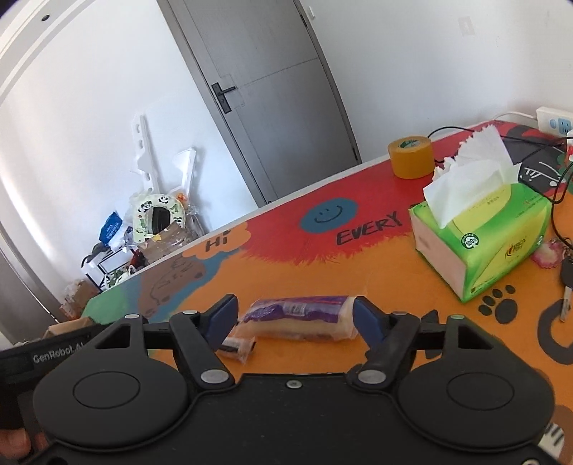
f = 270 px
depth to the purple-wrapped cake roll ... 0.236 m
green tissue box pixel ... (487, 240)
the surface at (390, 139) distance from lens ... 1.307 m
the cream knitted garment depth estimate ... Cream knitted garment not found
